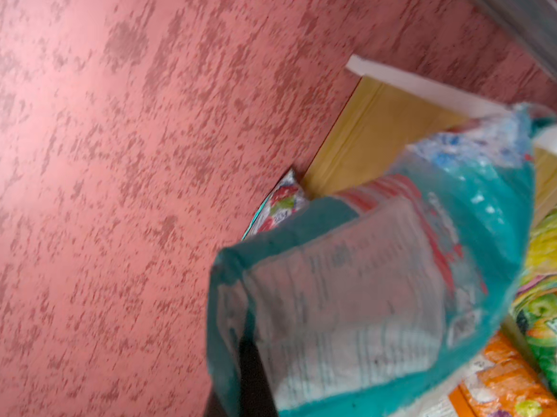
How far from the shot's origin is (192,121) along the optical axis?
310 mm

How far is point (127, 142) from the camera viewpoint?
11.66 inches

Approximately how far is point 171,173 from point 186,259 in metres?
0.112

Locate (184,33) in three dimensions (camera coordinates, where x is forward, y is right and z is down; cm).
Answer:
(27.0, -8.5, -14.8)

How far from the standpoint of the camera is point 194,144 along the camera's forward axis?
0.323m

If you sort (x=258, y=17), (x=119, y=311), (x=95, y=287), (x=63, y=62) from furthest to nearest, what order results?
(x=119, y=311), (x=95, y=287), (x=258, y=17), (x=63, y=62)

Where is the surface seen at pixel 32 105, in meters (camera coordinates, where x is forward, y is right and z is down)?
(0.251, -0.217, -0.084)

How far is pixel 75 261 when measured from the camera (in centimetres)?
33.7

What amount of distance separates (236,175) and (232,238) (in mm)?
82

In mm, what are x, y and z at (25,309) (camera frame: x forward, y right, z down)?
(344, -293, 110)

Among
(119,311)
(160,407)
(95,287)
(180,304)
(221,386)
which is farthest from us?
(160,407)

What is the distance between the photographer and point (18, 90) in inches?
9.49

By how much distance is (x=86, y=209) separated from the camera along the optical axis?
314mm

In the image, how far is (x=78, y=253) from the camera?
33.4 centimetres

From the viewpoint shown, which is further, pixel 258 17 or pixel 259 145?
pixel 259 145

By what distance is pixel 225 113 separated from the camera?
0.319 meters

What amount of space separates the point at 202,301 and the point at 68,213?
0.203 metres

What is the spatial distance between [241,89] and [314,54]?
8.1 cm

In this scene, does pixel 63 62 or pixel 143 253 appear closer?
pixel 63 62

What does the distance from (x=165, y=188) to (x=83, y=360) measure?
0.263m

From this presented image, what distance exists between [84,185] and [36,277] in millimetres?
122

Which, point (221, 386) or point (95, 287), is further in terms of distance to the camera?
point (95, 287)

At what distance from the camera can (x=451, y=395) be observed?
0.335 metres
